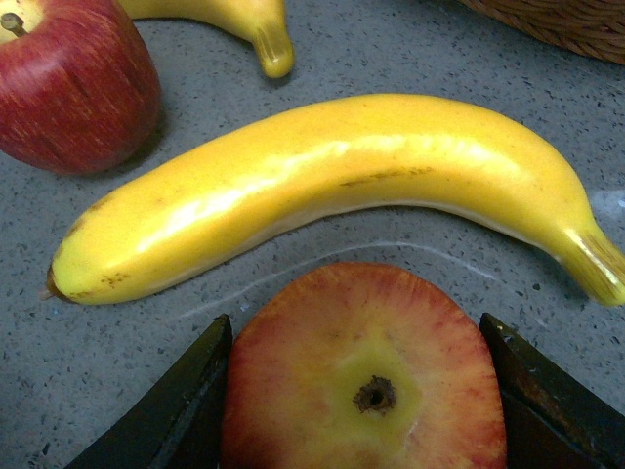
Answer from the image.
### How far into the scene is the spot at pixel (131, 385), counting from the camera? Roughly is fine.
About 137mm

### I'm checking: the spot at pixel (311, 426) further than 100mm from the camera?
Nope

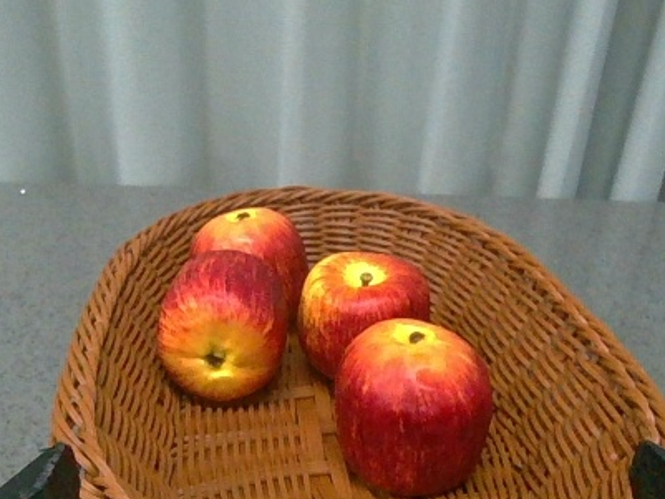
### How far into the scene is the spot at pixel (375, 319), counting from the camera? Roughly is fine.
About 322mm

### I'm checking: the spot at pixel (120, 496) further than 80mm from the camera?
Yep

